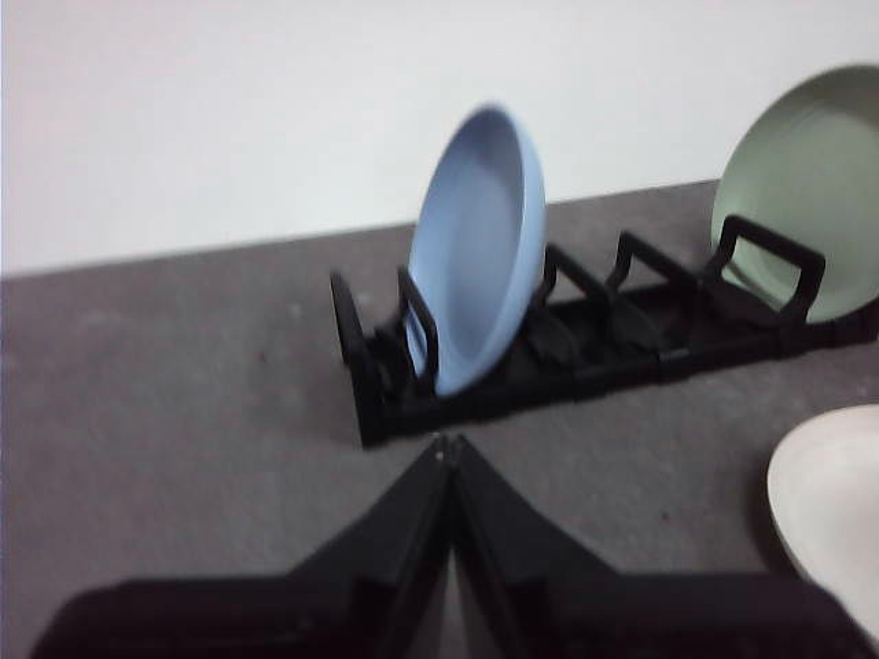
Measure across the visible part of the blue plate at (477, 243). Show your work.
True span: about 17.8 cm
Opposite edges: (442, 396), (511, 117)
Apparent span = sqrt((511 - 442)^2 + (396 - 117)^2) = 287 px
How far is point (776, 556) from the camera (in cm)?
31.8
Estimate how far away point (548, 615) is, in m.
0.053
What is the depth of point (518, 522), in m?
0.091
